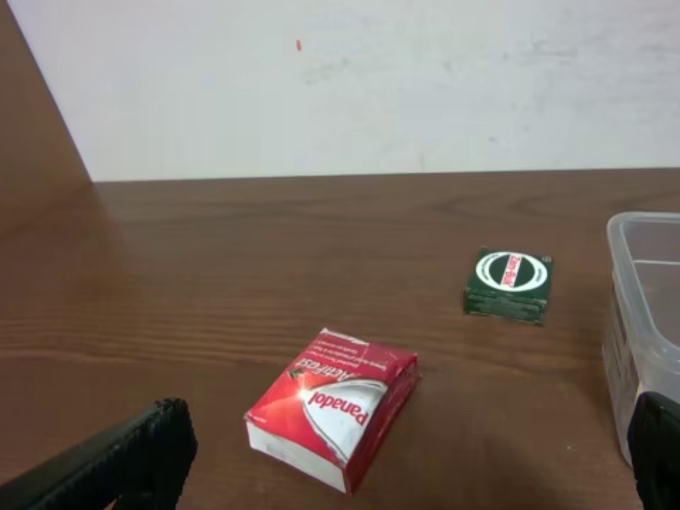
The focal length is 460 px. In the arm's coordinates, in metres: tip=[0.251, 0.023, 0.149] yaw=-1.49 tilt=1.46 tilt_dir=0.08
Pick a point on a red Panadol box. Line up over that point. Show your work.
Red Panadol box: at (319, 420)
Going straight down, the gripper lands: below the image
Offset right in the image: about -0.050 m
Offset up in the image: about 0.103 m
Image right, in the arm's axes = (cos(yaw), sin(yaw)) = (cos(-1.49), sin(-1.49)) = (0.081, -0.997)
Image up, in the arm's axes = (-sin(yaw), cos(yaw)) = (0.997, 0.081)
Move = offset right * image right + offset up * image up = -0.050 * (0.081, -0.997) + 0.103 * (0.997, 0.081) = (0.099, 0.058) m
New position = tip + move = (0.251, 0.023) + (0.099, 0.058) = (0.350, 0.081) m
Length of the move = sqrt(0.099^2 + 0.058^2) = 0.115 m
Lined up to begin with (within 0.02 m)? 0.115 >= 0.02, so no
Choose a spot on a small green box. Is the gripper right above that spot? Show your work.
Small green box: at (507, 285)
Going straight down, the gripper lands: below the image
Offset right in the image: about 0.077 m
Offset up in the image: about 0.227 m
Image right, in the arm's axes = (cos(yaw), sin(yaw)) = (cos(-1.49), sin(-1.49)) = (0.081, -0.997)
Image up, in the arm's axes = (-sin(yaw), cos(yaw)) = (0.997, 0.081)
Move = offset right * image right + offset up * image up = 0.077 * (0.081, -0.997) + 0.227 * (0.997, 0.081) = (0.233, -0.058) m
New position = tip + move = (0.251, 0.023) + (0.233, -0.058) = (0.484, -0.035) m
Length of the move = sqrt(0.233^2 + (-0.058)^2) = 0.240 m
Lined up (within 0.02 m)? 0.240 >= 0.02, so no
